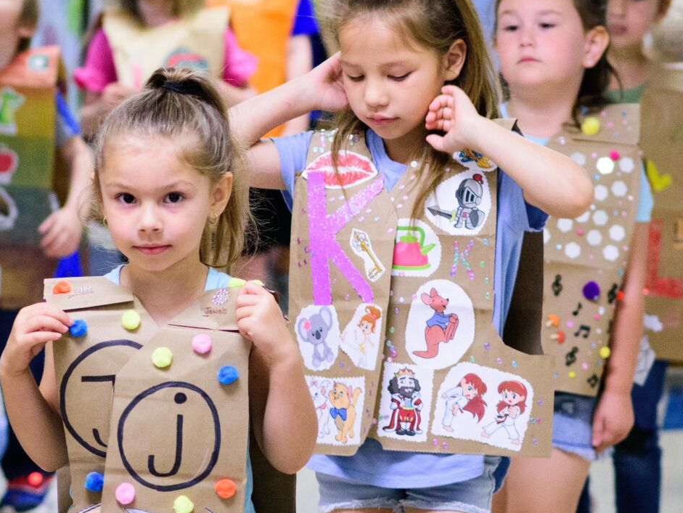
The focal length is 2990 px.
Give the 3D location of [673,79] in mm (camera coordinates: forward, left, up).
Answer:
(7009, -777, 413)

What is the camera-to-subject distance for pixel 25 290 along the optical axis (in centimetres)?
838

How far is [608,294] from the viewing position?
5.72 metres

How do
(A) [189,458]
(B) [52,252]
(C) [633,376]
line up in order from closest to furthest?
(A) [189,458], (C) [633,376], (B) [52,252]

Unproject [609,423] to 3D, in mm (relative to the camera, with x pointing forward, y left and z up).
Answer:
(5644, -504, -315)

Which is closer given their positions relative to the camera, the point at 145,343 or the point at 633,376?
the point at 145,343

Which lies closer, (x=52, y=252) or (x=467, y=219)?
(x=467, y=219)

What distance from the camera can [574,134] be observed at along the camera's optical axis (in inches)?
225

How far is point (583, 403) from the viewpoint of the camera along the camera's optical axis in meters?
5.76

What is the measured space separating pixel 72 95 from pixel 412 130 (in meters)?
11.7

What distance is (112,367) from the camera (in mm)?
4034

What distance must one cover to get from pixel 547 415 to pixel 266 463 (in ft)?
2.07

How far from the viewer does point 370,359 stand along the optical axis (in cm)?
463

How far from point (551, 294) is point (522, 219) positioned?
3.22 ft

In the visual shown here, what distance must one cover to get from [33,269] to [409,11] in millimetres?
3970

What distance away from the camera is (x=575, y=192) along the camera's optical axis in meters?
4.57

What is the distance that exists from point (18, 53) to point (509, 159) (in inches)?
172

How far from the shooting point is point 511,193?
477 cm

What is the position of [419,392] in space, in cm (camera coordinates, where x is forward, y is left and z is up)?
(464, -12, -21)

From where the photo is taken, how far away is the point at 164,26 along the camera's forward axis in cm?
915

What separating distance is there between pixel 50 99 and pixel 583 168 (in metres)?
2.99

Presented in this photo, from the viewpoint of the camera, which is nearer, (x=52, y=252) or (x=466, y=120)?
(x=466, y=120)

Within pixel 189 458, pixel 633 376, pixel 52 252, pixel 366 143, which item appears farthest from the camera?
pixel 52 252
